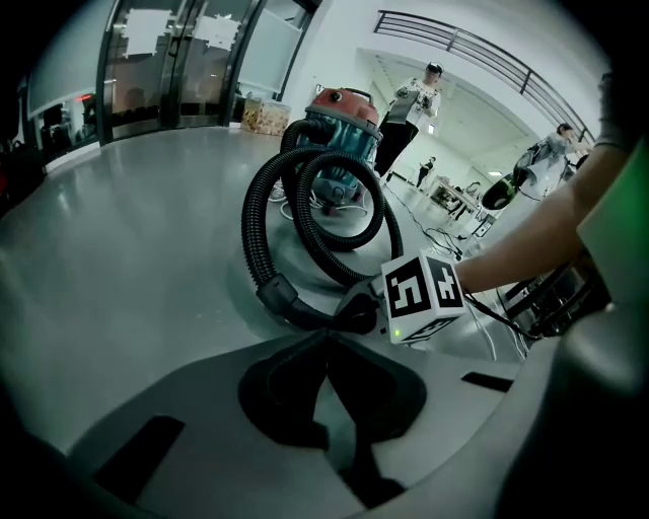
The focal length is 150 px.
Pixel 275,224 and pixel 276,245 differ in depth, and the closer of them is pixel 276,245.
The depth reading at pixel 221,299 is 0.23 m.
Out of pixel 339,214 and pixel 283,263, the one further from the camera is pixel 339,214.
